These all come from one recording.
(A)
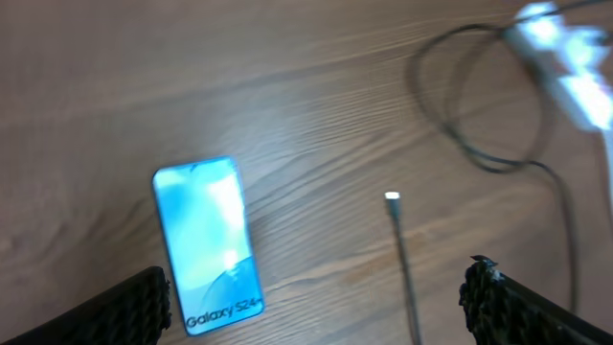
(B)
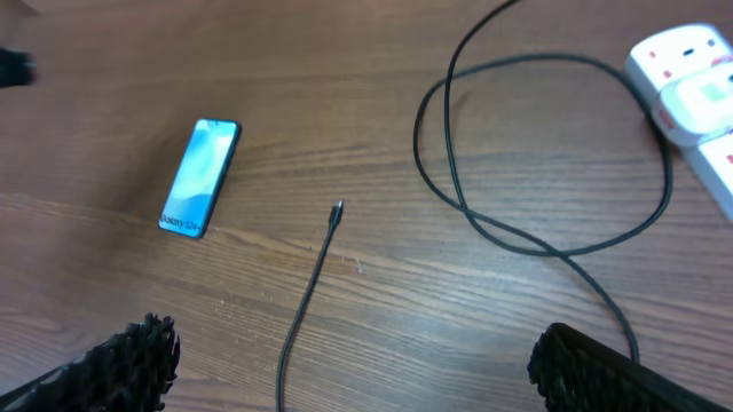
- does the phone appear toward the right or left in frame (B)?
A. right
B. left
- B
